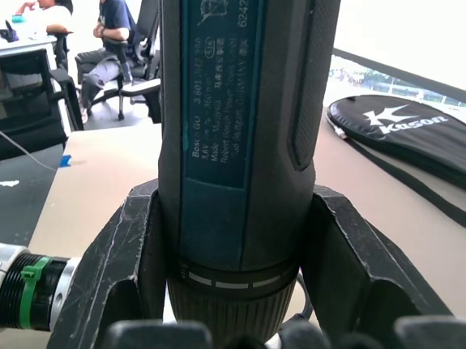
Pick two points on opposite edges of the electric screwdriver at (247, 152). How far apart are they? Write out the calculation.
Real size ≈ 3.2 cm
Opposite edges: (161, 152), (313, 152)
Size in pixels = 313 − 161 = 152 px
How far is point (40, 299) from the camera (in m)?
0.242
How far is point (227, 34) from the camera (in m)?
0.057
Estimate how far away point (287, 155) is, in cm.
6.3
